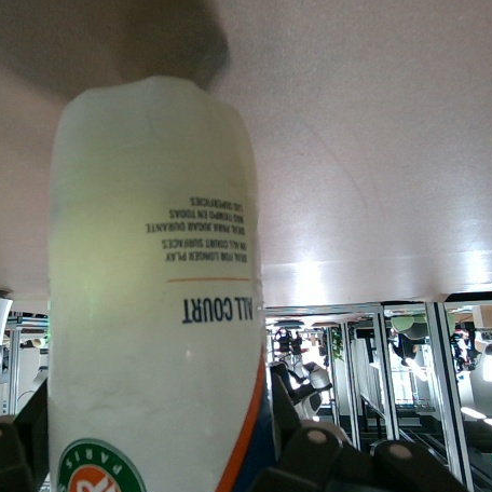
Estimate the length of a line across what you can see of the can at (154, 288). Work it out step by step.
Physical size ~ 6.3 cm
Endpoints: (50, 288), (261, 288)
Apparent size = 261 - 50 = 211 px
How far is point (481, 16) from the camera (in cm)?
13.1
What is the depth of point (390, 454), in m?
0.102
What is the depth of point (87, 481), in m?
0.107
